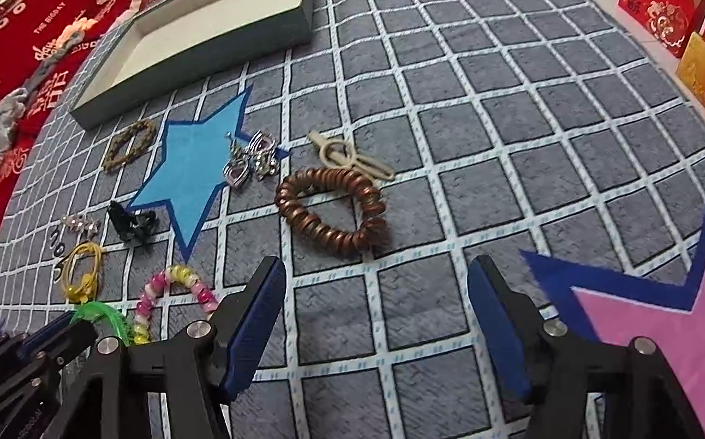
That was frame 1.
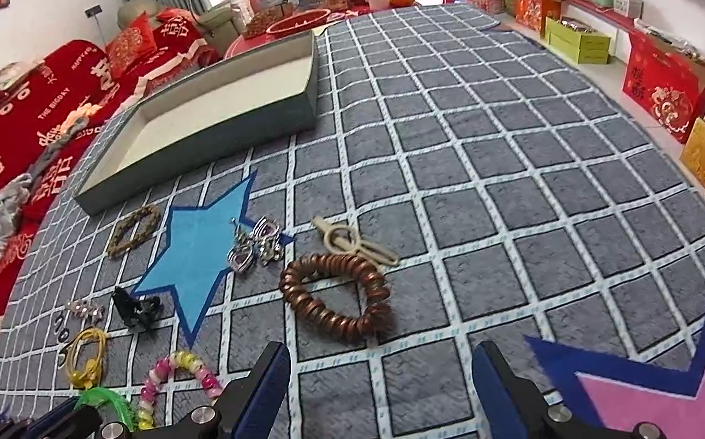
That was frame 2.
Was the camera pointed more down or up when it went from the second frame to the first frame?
down
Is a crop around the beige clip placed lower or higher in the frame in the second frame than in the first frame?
lower
